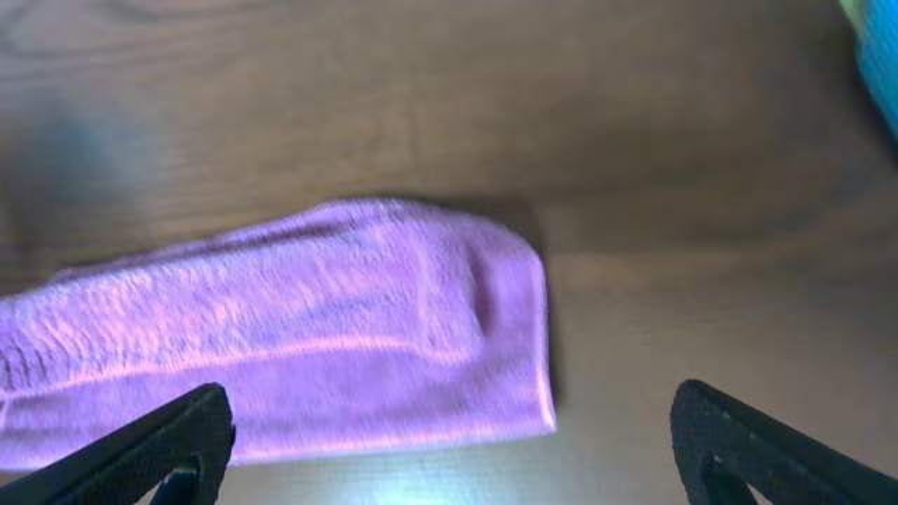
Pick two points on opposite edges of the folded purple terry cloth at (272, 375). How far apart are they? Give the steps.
Real size ≈ 12.2 cm
Opposite edges: (259, 227), (280, 459)
Size in pixels = √((280 - 259)² + (459 - 227)²) = 233 px
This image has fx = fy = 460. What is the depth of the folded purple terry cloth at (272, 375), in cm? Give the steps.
Distance = focal length × real size / size in pixels = 460 × 12.2 / 233 = 24.1 cm
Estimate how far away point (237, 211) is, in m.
0.262
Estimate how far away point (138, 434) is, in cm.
7.3
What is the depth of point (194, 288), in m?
0.232
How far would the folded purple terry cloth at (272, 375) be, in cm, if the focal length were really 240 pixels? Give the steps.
Distance = focal length × real size / size in pixels = 240 × 12.2 / 233 = 12.6 cm
